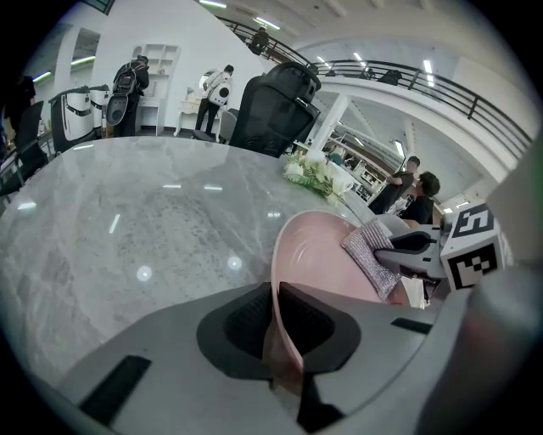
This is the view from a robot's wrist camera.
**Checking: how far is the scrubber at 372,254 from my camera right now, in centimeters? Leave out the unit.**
19.1

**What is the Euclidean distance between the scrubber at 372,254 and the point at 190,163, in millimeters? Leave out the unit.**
380

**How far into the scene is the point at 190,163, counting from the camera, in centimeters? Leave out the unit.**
21.4

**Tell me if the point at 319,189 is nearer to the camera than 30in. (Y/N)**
Y.

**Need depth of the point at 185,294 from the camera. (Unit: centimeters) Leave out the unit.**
8.4

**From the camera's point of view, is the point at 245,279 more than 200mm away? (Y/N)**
N.

